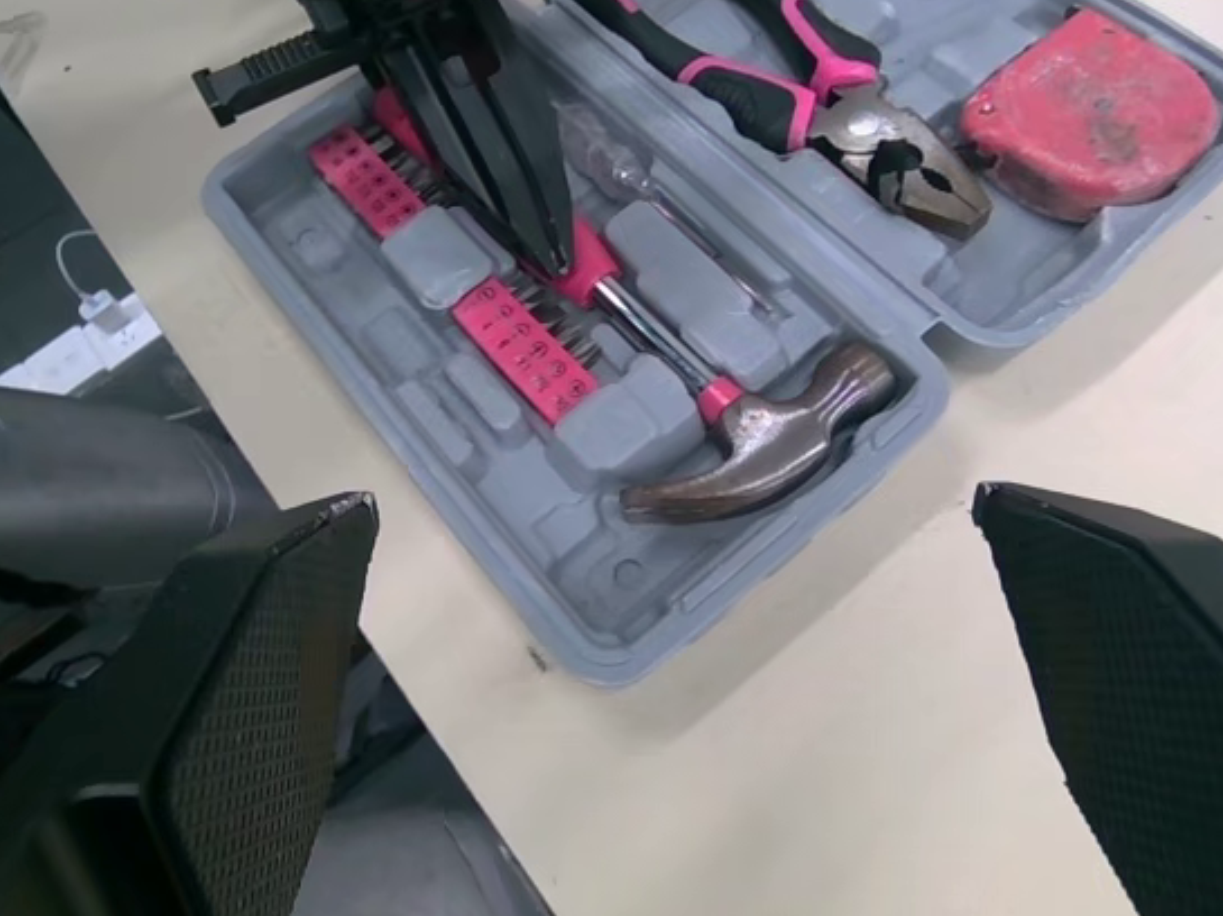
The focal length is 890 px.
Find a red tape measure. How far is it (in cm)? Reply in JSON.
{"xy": [1093, 104], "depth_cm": 24.1}
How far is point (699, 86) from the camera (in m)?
0.27
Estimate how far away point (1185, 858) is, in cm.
6.8
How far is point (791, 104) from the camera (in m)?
0.26
